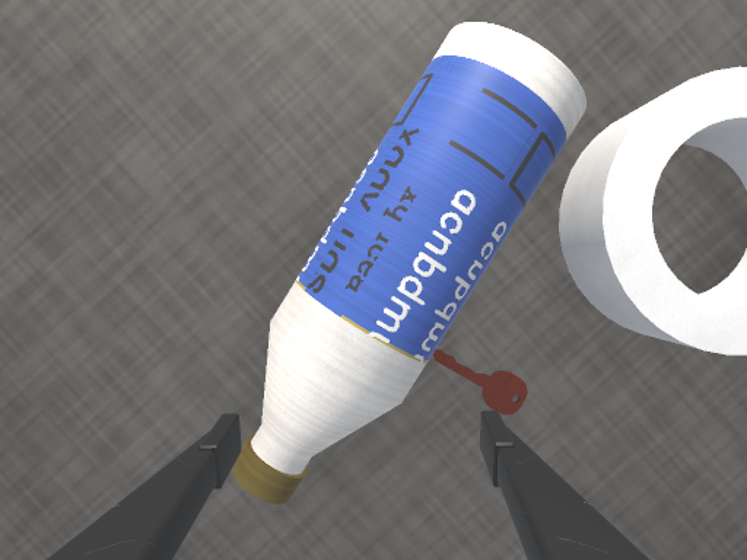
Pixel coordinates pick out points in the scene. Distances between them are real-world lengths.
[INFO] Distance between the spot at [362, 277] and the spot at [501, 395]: 10.9 centimeters
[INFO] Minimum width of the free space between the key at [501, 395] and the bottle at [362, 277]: 1.7 centimeters
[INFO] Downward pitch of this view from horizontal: 88°
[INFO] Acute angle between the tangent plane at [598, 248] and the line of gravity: 1°
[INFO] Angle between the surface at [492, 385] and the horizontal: 3°
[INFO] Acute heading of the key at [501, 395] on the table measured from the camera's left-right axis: 30°
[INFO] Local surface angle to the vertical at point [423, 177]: 72°
